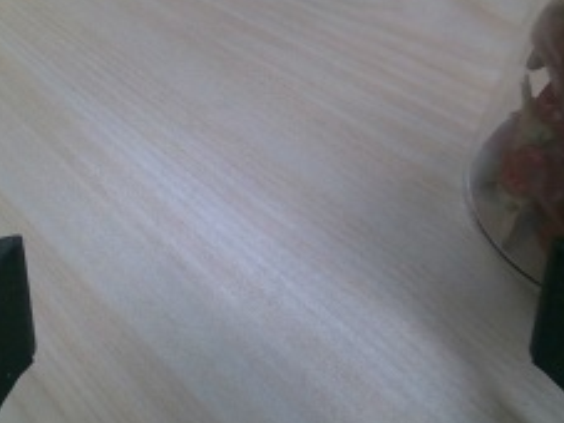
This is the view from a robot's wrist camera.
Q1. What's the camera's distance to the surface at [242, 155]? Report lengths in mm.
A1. 149

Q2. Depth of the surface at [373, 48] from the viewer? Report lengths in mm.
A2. 168

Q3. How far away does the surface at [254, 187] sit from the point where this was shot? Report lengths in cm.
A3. 14.3

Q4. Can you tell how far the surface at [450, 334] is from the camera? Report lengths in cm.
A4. 12.1

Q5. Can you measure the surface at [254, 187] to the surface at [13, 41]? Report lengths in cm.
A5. 10.6

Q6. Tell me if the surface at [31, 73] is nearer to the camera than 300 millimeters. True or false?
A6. true

